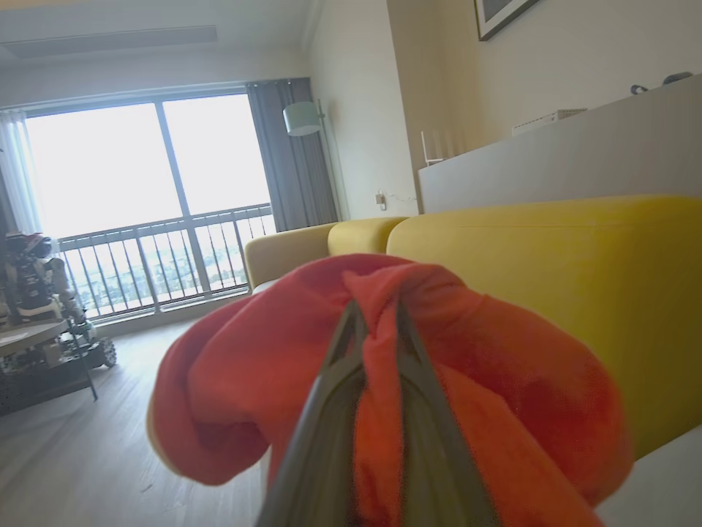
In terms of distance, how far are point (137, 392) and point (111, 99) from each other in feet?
8.256

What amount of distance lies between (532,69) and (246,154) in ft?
8.765

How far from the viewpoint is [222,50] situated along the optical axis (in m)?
3.093

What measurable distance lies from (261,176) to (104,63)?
58.98 inches

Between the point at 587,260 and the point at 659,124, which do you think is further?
the point at 659,124

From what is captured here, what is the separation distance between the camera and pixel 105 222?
3.157 m

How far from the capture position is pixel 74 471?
132.9 centimetres

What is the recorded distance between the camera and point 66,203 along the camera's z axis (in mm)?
3068

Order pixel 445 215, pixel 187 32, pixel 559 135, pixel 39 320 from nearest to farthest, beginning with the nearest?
1. pixel 559 135
2. pixel 445 215
3. pixel 39 320
4. pixel 187 32

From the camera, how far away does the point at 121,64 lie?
2915 mm

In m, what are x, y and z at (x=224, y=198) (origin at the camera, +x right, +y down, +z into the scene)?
(-1.173, -0.603, 3.367)

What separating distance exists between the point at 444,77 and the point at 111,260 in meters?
3.056

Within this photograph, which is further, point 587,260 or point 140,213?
point 140,213

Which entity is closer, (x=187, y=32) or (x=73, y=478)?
(x=73, y=478)

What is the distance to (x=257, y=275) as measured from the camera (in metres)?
2.560

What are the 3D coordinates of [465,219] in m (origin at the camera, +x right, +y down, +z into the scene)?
(0.327, -0.128, 1.010)

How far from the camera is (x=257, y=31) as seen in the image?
2.982 metres

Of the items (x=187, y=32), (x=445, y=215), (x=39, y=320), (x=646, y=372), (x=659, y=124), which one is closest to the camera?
(x=646, y=372)

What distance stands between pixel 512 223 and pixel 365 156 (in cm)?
170.3

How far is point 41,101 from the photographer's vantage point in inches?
110.64

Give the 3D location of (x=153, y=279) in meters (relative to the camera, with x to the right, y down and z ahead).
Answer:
(-1.753, 0.144, 3.263)

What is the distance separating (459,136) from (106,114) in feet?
9.919

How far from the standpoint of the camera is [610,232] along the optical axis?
0.564 metres
